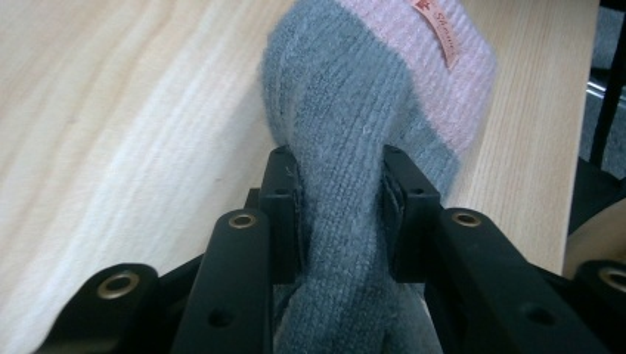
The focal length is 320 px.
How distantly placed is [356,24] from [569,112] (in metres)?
0.15

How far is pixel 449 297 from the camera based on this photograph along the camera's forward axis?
6.5 cm

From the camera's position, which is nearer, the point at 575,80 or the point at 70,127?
the point at 70,127

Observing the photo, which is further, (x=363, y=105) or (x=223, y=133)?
(x=223, y=133)

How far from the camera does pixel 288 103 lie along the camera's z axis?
0.10 metres

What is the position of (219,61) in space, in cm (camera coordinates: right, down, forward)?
(-4.9, -6.0, 16.6)

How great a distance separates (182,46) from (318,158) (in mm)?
121

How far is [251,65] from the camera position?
0.546ft

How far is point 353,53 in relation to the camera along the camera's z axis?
9.2cm

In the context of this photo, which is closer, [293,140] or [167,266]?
[293,140]

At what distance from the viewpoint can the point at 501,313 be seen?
0.160 ft

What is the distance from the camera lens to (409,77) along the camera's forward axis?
96mm

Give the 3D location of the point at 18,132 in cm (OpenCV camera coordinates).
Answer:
(-13.3, -2.0, 14.3)

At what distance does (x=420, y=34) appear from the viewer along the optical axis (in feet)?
0.33

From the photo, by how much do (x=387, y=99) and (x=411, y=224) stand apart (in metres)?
0.04

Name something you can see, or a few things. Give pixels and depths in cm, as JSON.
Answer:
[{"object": "small orange label", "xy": [440, 31], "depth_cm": 10.5}]

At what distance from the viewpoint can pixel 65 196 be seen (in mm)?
136

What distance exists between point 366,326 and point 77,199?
0.13 meters
